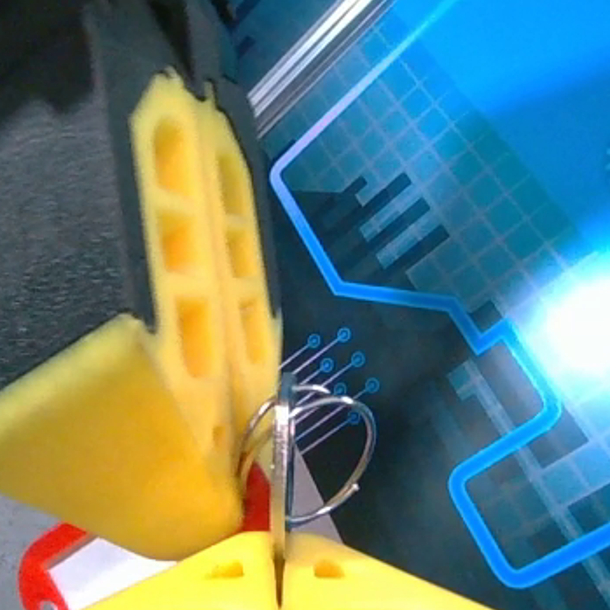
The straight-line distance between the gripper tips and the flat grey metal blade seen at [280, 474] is 1.6 cm.
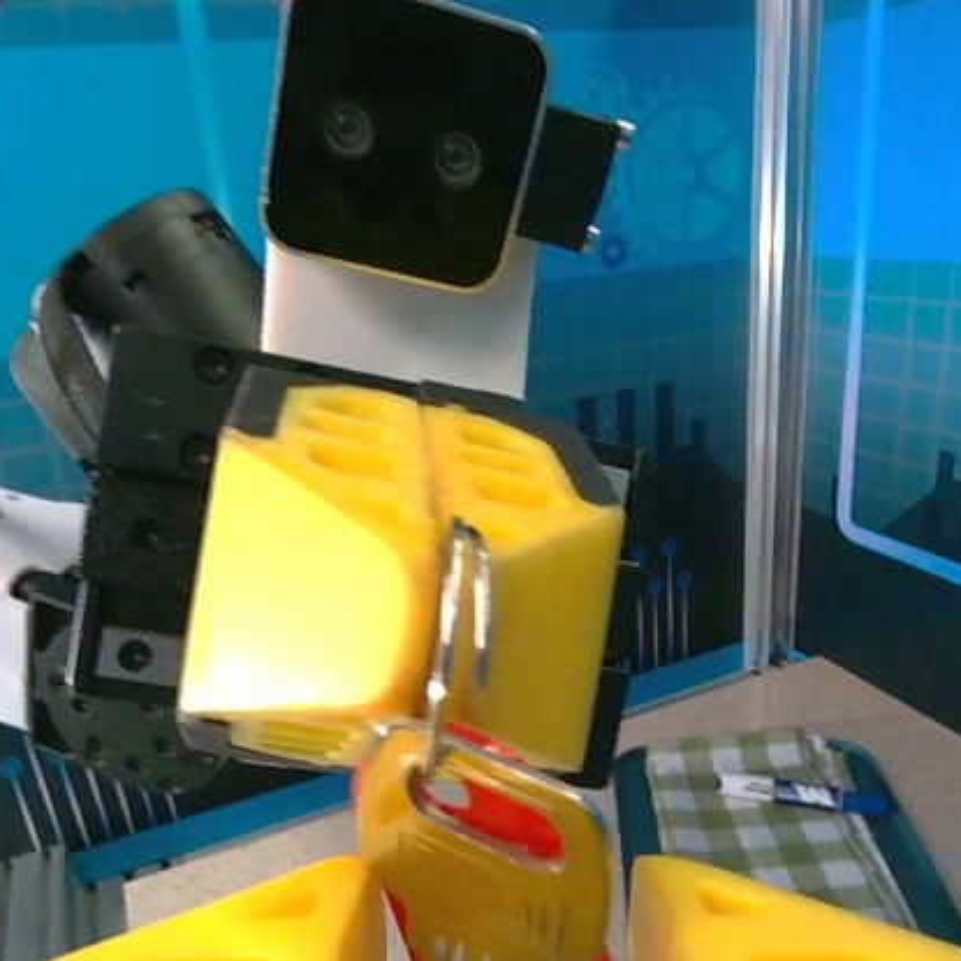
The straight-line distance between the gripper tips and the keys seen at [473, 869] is 1.2 cm.
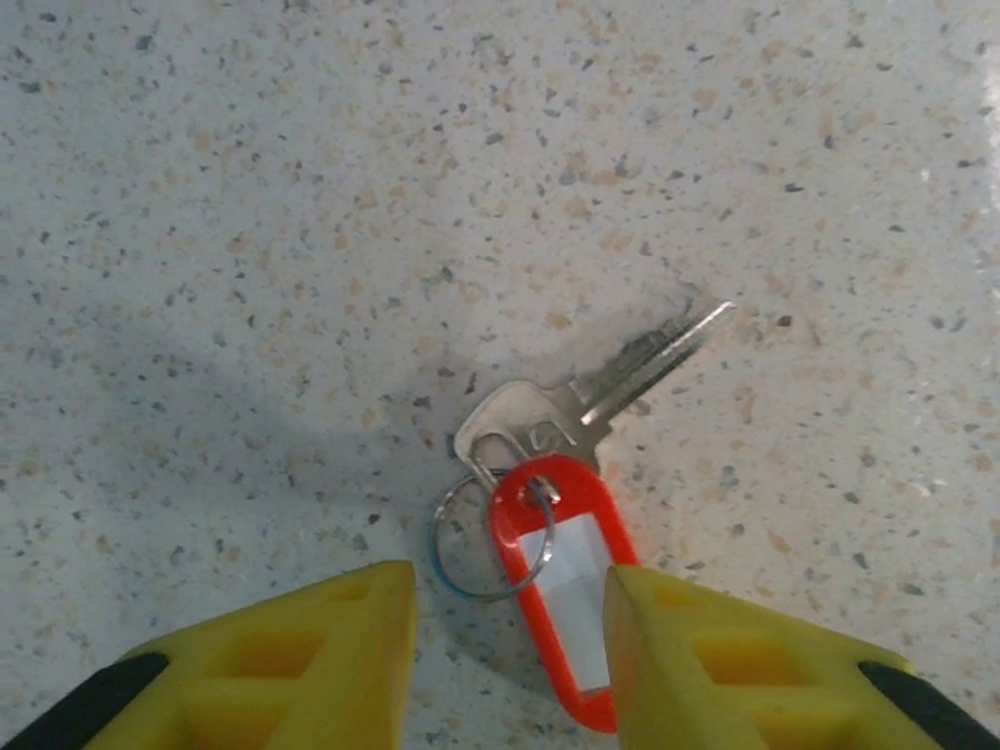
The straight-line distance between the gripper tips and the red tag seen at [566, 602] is 1.8 cm.
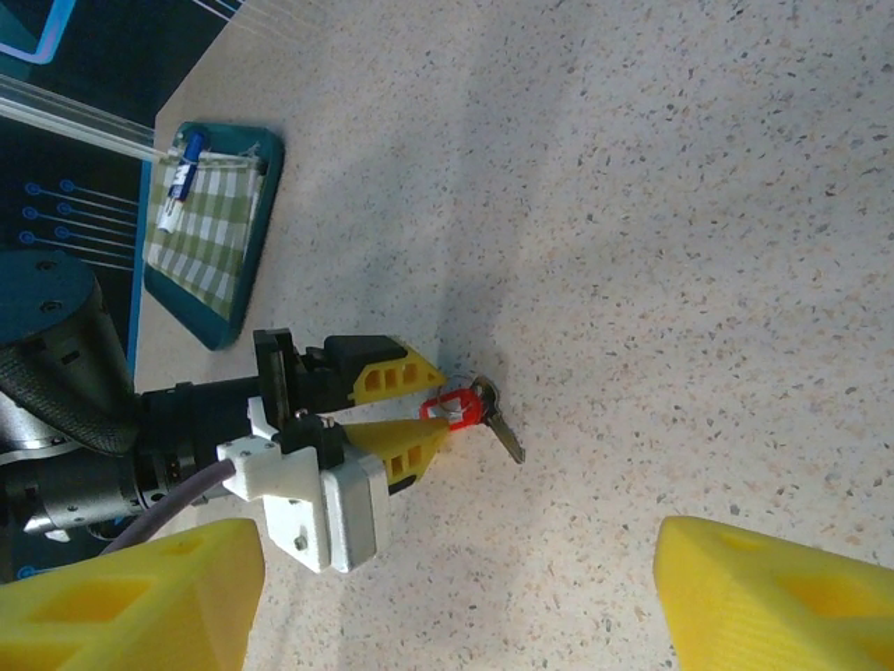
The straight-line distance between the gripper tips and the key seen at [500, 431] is 20.0 cm.
